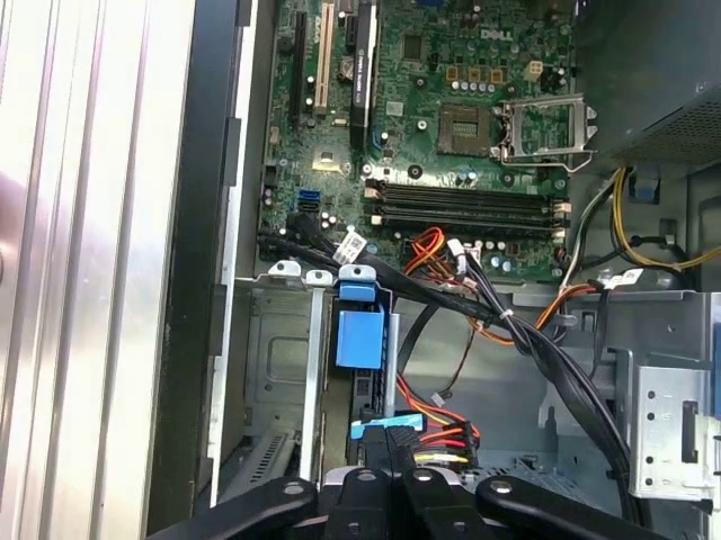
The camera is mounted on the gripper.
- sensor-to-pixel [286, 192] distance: 35.2 cm
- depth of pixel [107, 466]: 35.7 cm
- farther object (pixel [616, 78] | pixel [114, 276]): pixel [114, 276]
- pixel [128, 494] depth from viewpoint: 35.6 cm
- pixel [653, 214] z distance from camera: 37.0 cm
